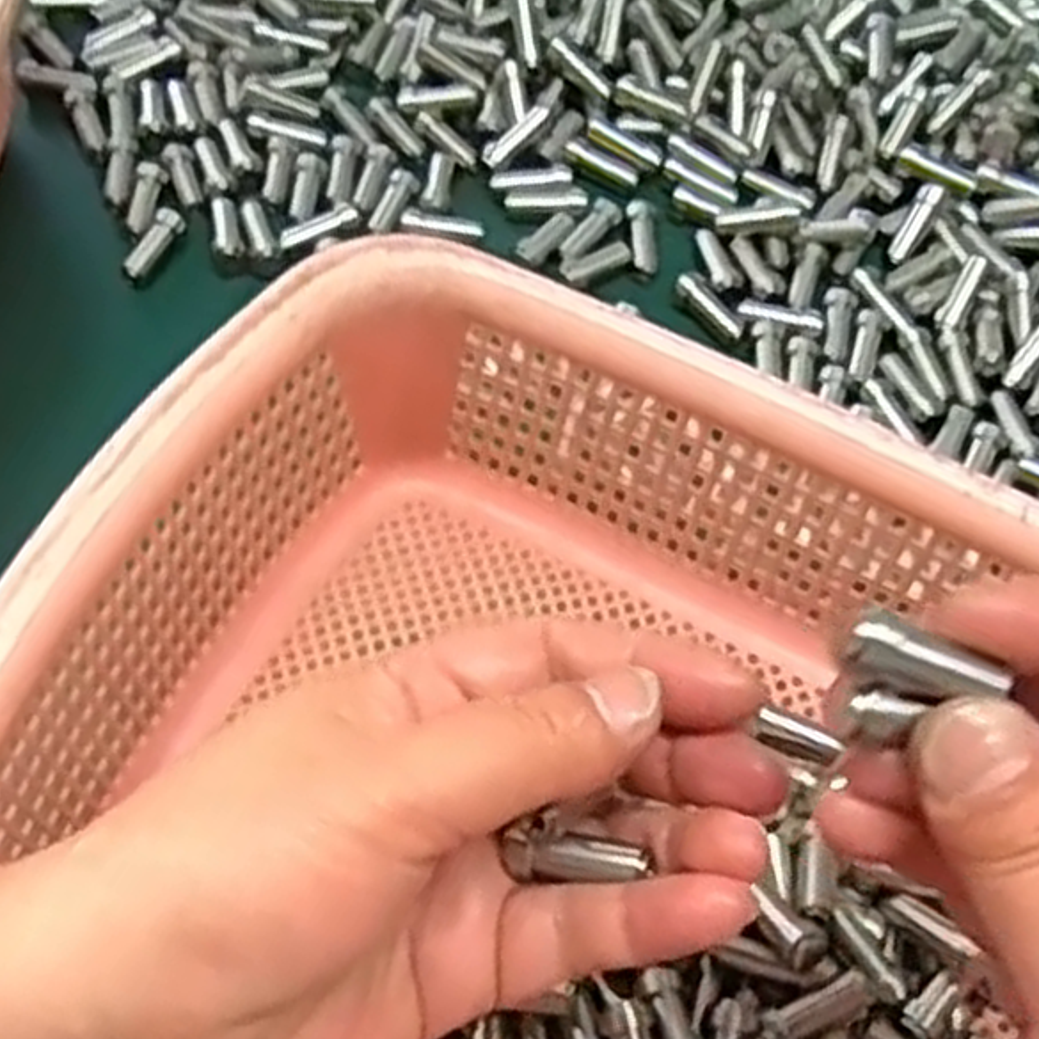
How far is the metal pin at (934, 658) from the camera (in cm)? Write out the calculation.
Opposite edges: (851, 623), (1010, 698)
Real size ~ 2.6 cm
Size in the image = sqrt((1010 - 851)**2 + (698 - 623)**2) = 176 px
Focal length ~ 1350 px
Distance = focal length * real size / size in the image = 1350 * 2.6 / 176 = 19.9 cm
